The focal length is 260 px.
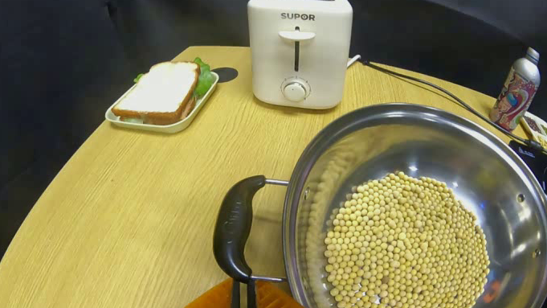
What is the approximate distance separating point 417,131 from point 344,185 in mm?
100

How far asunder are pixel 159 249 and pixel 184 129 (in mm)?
172

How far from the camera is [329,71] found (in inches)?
11.06

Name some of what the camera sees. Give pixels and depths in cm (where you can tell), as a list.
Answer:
- white toaster (300, 47): 25.6 cm
- cord (459, 100)
- steel pot (373, 147): 23.6 cm
- table (117, 224): 20.3 cm
- sandwich tray (163, 96): 29.6 cm

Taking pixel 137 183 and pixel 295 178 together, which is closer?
pixel 295 178

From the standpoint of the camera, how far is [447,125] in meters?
0.22

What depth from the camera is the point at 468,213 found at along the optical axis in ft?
0.69

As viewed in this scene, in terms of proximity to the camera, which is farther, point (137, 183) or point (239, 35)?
point (239, 35)

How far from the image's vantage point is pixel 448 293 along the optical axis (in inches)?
6.00

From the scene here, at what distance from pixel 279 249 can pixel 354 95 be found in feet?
0.93

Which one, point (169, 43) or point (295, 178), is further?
point (169, 43)

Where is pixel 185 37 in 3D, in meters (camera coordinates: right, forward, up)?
(-0.207, 0.543, 0.329)

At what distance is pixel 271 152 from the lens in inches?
10.94

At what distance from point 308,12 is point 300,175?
190 millimetres

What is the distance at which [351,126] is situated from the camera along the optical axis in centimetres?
21.3

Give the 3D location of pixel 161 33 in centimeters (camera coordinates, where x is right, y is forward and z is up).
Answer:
(-26.7, 53.4, 35.0)

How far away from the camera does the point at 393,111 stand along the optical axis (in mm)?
226

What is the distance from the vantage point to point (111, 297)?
0.492 ft
